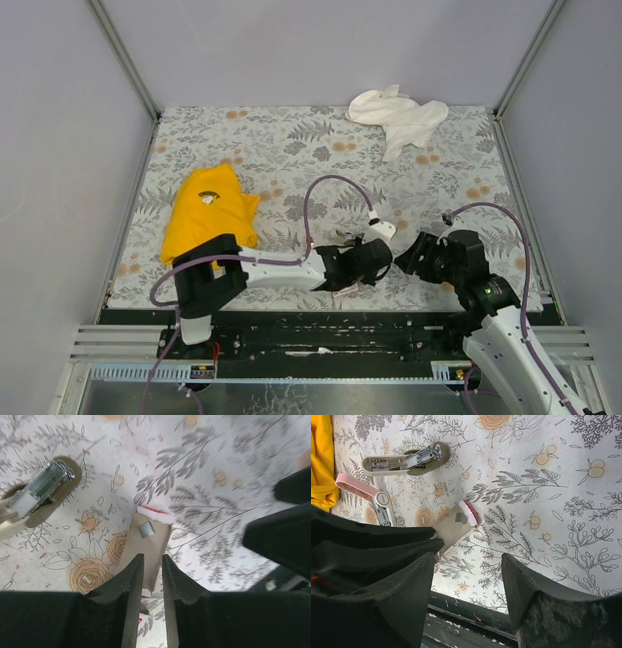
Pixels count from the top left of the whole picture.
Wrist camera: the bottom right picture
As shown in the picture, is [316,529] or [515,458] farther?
[515,458]

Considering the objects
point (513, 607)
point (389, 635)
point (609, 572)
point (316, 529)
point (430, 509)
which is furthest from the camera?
point (430, 509)

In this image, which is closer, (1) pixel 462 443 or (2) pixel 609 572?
(2) pixel 609 572

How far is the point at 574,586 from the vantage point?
18.3 cm

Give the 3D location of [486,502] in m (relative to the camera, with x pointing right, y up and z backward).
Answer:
(0.021, 0.036, -0.223)

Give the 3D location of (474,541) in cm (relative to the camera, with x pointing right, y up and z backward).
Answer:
(0.8, -1.0, -24.0)

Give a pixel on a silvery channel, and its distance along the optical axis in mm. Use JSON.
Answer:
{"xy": [424, 457], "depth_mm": 245}

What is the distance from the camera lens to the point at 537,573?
0.326 ft

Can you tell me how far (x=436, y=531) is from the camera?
0.835ft

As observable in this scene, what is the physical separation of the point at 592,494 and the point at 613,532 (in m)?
0.037

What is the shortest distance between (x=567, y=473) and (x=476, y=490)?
98 millimetres

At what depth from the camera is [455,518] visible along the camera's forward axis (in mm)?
243

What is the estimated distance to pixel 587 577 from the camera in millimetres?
175

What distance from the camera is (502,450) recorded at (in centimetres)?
20.3

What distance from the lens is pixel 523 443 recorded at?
190mm

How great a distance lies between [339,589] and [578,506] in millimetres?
206

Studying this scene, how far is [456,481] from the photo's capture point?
0.795 ft

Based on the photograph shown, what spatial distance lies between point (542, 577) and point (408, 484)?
0.845 feet

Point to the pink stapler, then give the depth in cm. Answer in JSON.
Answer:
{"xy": [355, 486], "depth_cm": 28.2}
